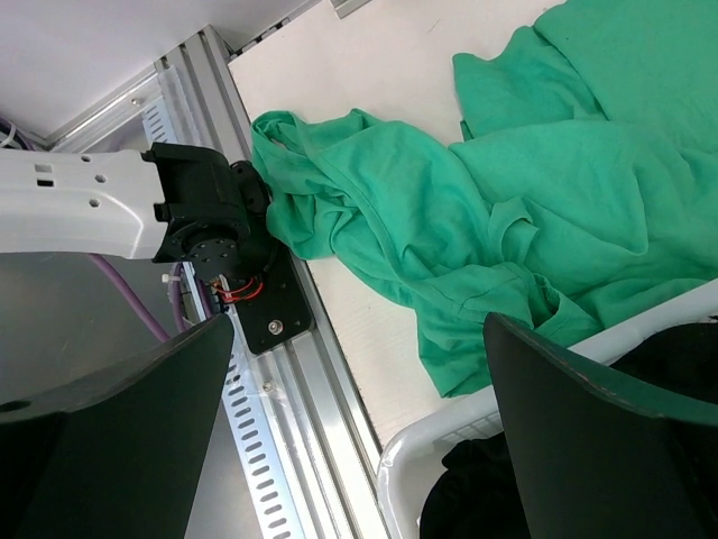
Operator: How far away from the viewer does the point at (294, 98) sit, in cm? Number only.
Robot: 47.7
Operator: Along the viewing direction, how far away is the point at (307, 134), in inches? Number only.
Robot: 16.8
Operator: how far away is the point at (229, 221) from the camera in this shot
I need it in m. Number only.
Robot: 0.319
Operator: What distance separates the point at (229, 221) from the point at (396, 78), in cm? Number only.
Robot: 24.1
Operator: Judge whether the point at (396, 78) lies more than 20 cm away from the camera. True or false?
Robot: True.
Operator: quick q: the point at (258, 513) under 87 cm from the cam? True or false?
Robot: True.
